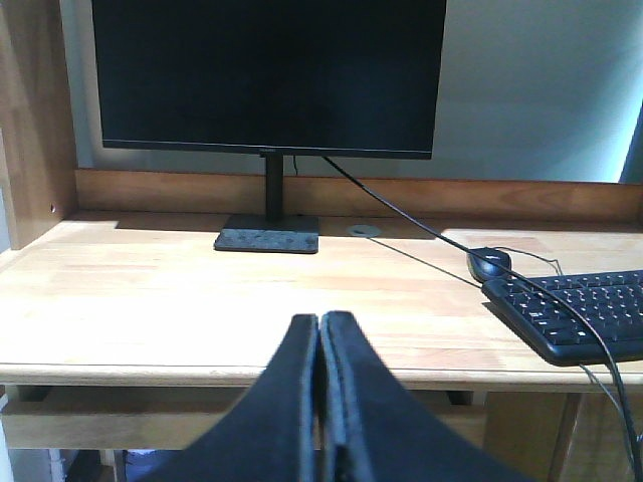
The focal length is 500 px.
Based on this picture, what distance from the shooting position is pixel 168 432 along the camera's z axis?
56.4 cm

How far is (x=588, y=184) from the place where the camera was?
1016mm

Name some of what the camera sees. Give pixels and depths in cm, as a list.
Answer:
- monitor (266,75): 77.3 cm

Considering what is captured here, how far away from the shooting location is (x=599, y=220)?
1.039 metres

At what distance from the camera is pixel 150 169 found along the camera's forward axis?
997mm

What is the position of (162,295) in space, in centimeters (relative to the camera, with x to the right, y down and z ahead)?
(-21.0, 9.2, 65.0)

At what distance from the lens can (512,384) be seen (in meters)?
0.529

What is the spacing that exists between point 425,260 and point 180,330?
0.398 metres

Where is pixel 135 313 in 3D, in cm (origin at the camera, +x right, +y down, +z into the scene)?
(-24.5, 11.6, 65.1)

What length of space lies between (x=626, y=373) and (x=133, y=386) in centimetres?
53.1

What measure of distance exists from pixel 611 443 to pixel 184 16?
79.7 cm

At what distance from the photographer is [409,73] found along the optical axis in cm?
77.1

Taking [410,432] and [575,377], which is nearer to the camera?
[410,432]

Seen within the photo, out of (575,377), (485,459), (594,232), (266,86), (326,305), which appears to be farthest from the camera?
(594,232)

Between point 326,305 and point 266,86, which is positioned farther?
point 266,86

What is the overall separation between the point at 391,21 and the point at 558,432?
59.9cm

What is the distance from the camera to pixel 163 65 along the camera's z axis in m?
0.764

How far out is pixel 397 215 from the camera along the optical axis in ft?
3.312
